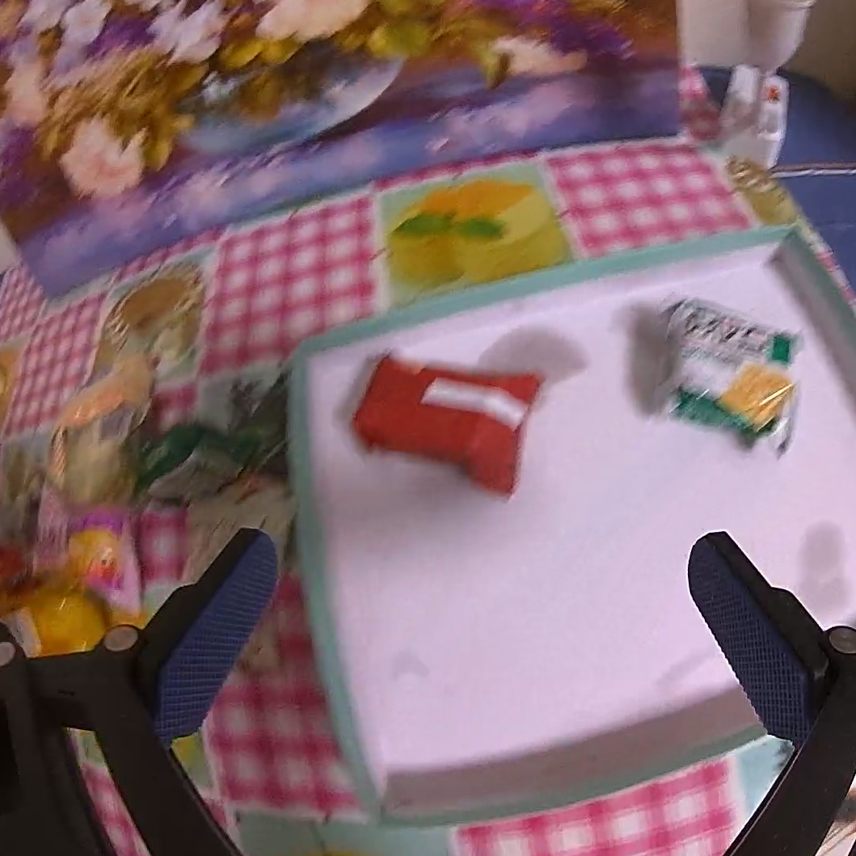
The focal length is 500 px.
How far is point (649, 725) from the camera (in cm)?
16.6
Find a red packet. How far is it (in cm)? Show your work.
Position in the image: (446, 419)
Opposite edges: (361, 394), (523, 436)
Size in the image = sqrt((523 - 361)**2 + (436 - 394)**2) = 167 px
Actual size ~ 7.6 cm
Distance = focal length * actual size / size in the image = 500 * 7.6 / 167 = 22.8 cm
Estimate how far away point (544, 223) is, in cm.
29.6
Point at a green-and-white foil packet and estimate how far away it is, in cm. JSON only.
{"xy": [729, 374], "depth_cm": 20.5}
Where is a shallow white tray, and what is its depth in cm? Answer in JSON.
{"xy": [631, 572], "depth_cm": 19.8}
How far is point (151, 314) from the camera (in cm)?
31.0
